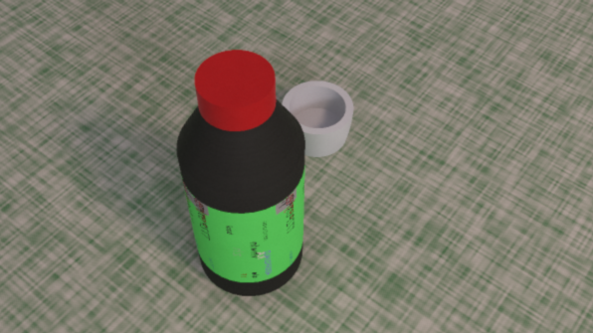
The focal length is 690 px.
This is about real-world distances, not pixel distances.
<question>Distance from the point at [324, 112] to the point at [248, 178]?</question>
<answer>148mm</answer>
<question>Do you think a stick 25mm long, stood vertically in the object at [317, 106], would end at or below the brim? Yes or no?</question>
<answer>no</answer>
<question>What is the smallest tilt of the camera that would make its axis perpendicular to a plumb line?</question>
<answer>53 deg</answer>
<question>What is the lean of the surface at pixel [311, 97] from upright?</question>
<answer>5 deg</answer>
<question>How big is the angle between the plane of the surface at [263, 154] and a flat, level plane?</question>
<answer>61 deg</answer>
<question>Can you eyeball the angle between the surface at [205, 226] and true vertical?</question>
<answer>0 deg</answer>
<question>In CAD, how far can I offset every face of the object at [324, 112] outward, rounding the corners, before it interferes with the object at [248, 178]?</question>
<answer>40mm</answer>
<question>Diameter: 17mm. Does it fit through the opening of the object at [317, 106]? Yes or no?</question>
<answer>yes</answer>
